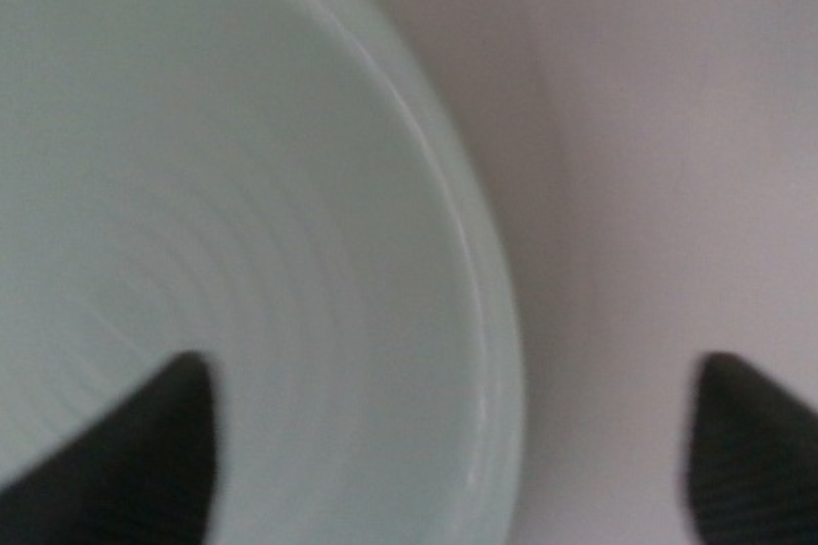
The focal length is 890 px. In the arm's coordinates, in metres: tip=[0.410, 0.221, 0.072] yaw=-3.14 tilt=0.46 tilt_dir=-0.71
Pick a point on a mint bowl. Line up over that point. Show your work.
Mint bowl: pixel (101, 230)
Going straight down, the gripper lands at: (538, 336)
Error right in the image: about -0.094 m
Error up in the image: about 0.017 m
Image right, in the arm's axes = (cos(yaw), sin(yaw)) = (cos(-3.14), sin(-3.14)) = (-1.000, -0.002)
Image up, in the arm's axes = (-sin(yaw), cos(yaw)) = (0.002, -1.000)
Move = error right * image right + error up * image up = -0.094 * (-1.000, -0.002) + 0.017 * (0.002, -1.000) = (0.094, -0.017) m
New position = tip + move = (0.410, 0.221) + (0.094, -0.017) = (0.504, 0.204) m
Length of the move = sqrt(0.094^2 + (-0.017)^2) = 0.096 m
Lined up already (within 0.02 m)? 0.096 >= 0.02, so no
